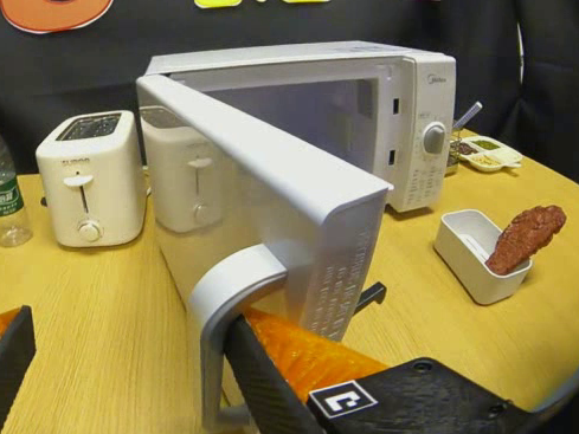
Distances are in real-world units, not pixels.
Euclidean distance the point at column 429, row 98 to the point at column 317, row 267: 0.402 metres
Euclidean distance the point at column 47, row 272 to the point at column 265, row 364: 0.388 metres
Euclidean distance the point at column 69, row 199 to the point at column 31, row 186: 0.293 metres
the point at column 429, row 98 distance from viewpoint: 0.444 metres
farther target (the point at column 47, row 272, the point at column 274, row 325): the point at column 47, row 272
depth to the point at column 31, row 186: 0.586 metres
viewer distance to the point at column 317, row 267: 0.127 metres
